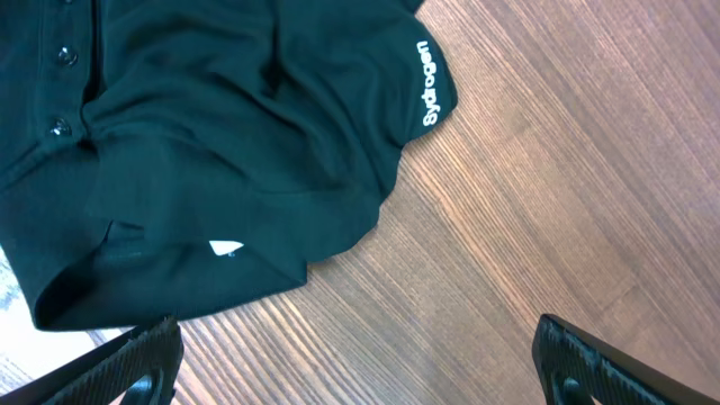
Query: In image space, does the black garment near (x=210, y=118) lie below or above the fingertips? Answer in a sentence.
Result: The black garment near (x=210, y=118) appears above the fingertips in the image.
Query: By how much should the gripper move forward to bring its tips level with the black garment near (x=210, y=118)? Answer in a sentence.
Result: The axial distance from the jaws to the black garment near (x=210, y=118) is 11.9 centimetres.
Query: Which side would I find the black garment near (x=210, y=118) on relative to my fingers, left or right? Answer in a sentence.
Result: Horizontally, the black garment near (x=210, y=118) is offset from the gripper to the left.
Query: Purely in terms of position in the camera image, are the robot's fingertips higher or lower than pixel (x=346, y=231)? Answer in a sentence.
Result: In the camera image, the robot's fingertips appear lower than pixel (x=346, y=231).
